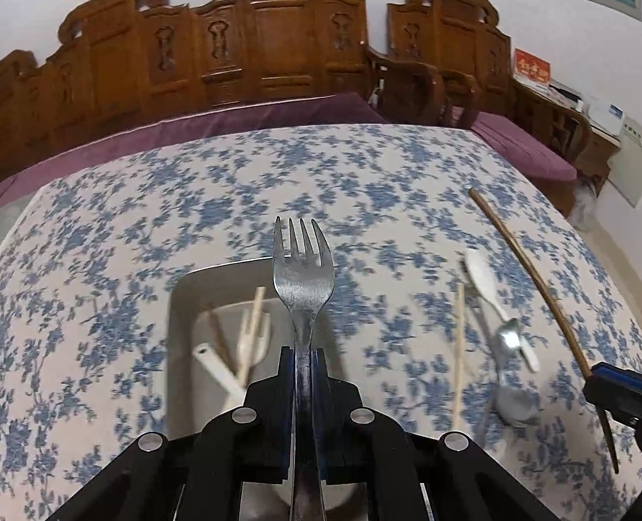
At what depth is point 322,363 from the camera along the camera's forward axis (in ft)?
0.355

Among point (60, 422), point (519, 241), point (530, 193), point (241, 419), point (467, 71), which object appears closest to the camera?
point (241, 419)

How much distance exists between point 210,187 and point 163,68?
938mm

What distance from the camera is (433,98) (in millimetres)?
665

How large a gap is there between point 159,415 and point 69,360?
0.133 meters

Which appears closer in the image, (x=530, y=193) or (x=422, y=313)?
(x=422, y=313)

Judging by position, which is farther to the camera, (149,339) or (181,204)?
(181,204)

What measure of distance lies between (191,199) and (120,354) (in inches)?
9.86

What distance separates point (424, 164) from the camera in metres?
0.500

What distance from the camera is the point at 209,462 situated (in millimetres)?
57

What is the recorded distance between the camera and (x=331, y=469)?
0.207 feet

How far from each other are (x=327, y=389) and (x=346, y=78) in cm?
127.3

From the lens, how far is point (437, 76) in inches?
25.35

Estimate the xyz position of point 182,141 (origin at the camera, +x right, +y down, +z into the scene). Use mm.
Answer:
(-426, -381, 826)

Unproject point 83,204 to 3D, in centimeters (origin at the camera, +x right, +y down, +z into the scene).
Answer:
(-41.6, -10.8, 40.9)

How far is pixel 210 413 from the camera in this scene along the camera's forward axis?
205mm

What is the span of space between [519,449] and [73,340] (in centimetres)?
45.2

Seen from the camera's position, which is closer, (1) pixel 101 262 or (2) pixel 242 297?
(2) pixel 242 297

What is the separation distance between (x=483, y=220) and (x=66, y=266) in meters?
0.597

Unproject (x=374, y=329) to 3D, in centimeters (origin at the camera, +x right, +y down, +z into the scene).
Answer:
(5.0, 6.3, 26.9)

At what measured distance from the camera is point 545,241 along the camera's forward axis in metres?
0.376

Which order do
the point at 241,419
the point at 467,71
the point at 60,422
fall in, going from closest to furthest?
1. the point at 241,419
2. the point at 60,422
3. the point at 467,71

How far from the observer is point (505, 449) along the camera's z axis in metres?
0.185
